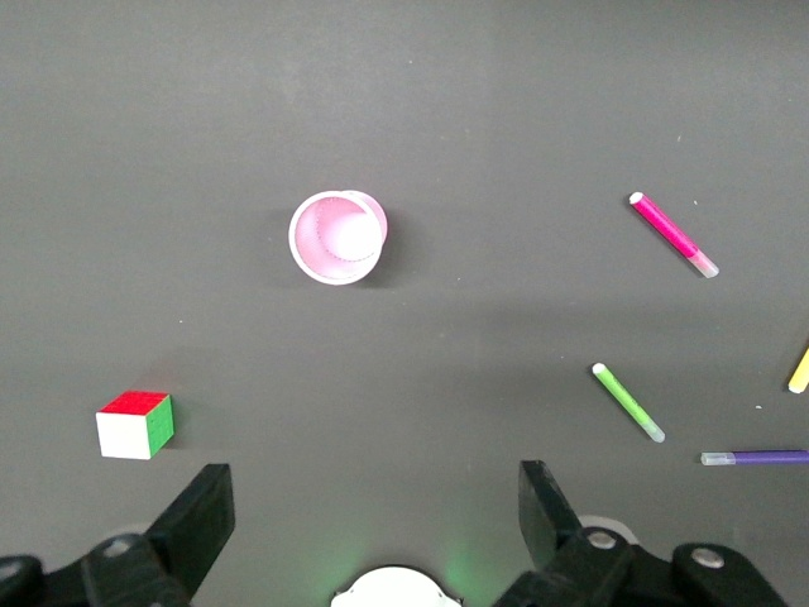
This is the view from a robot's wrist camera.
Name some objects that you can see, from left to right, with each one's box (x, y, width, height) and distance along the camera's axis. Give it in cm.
colored cube: [96, 391, 77, 68], 57.3 cm
pink cup: [289, 191, 98, 94], 55.1 cm
green marker: [592, 363, 73, 80], 58.0 cm
pink marker: [630, 192, 89, 86], 52.9 cm
purple marker: [700, 450, 109, 15], 60.5 cm

